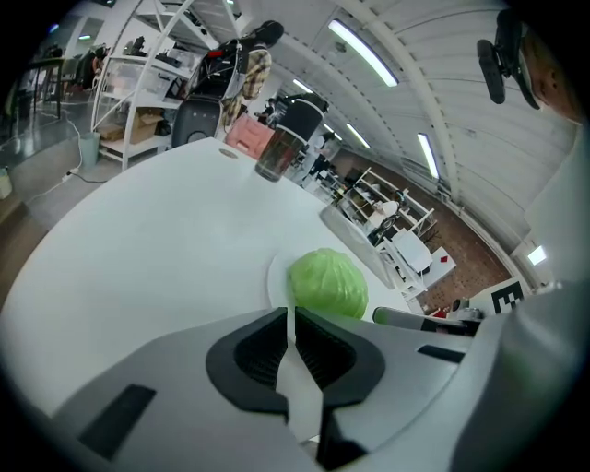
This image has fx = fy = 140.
Q1. Estimate the true distance between the cabbage seen at (326, 283) and the spot at (190, 161). (Unit: centimeters) Reply in plain English.
A1. The estimated distance from the spot at (190, 161) to the cabbage seen at (326, 283) is 30.3 cm.

Q2. Hey, which is nearer the camera, the cabbage seen at (326, 283) or the spot at (241, 242)? Reply in plain English.
A2. Comparing the cabbage seen at (326, 283) with the spot at (241, 242), the nearer to the camera is the cabbage seen at (326, 283).

Q3. Need the closer of the spot at (403, 251) and the spot at (190, 161) to the camera. Reply in plain English.
A3. Between the spot at (403, 251) and the spot at (190, 161), the one closer to the camera is the spot at (190, 161).

Q4. Range to the spot at (347, 119) in centimeters? Reply in plain English.
A4. The spot at (347, 119) sits 403.2 cm from the camera.

Q5. Would you say the spot at (190, 275) is behind the spot at (289, 159), depth-wise, from the camera's view?
A5. no

Q6. How far apart, point to point, are the spot at (289, 159) and the spot at (241, 242) in centimeters? Reply in plain English.
A6. Going straight from the spot at (289, 159) to the spot at (241, 242) covers 28.8 cm.

